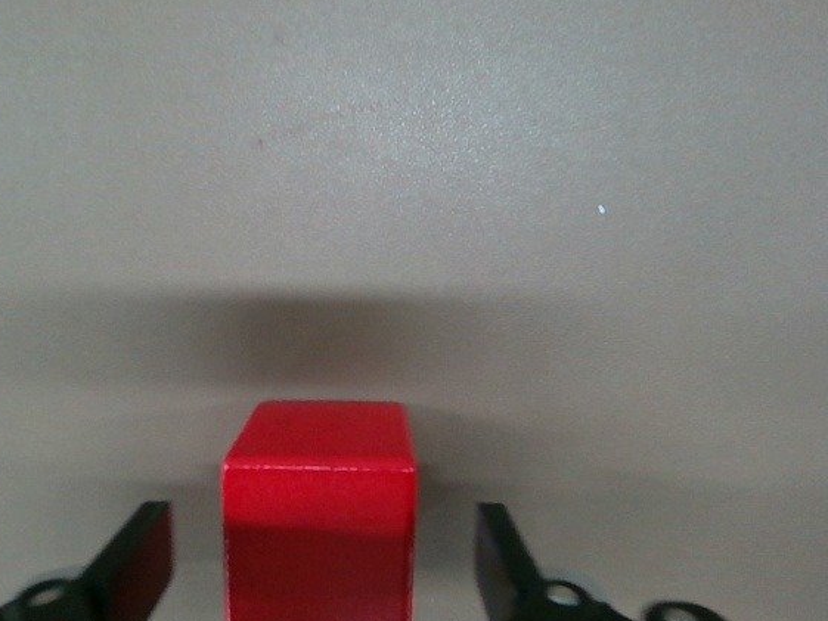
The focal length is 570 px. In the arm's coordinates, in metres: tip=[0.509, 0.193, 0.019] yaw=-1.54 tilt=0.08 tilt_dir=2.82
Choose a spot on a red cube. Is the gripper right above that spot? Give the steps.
Red cube: pixel (319, 491)
Where the gripper would land: (324, 520)
Offset right in the picture ≈ 0.002 m
Offset up in the picture ≈ 0.020 m
Picture right, in the arm's axes = (cos(yaw), sin(yaw)) = (cos(-1.54), sin(-1.54)) = (0.031, -1.000)
Picture up, in the arm's axes = (-sin(yaw), cos(yaw)) = (1.000, 0.031)
Move = offset right × picture right + offset up × picture up = 0.002 × (0.031, -1.000) + 0.020 × (1.000, 0.031) = (0.020, -0.001) m
Goal = tip + move = (0.509, 0.193) + (0.020, -0.001) = (0.529, 0.192) m
Length of the move = √(0.020² + (-0.001)²) = 0.02002 m
Lined up (within 0.02 m)? 0.02002 ≥ 0.02, so no
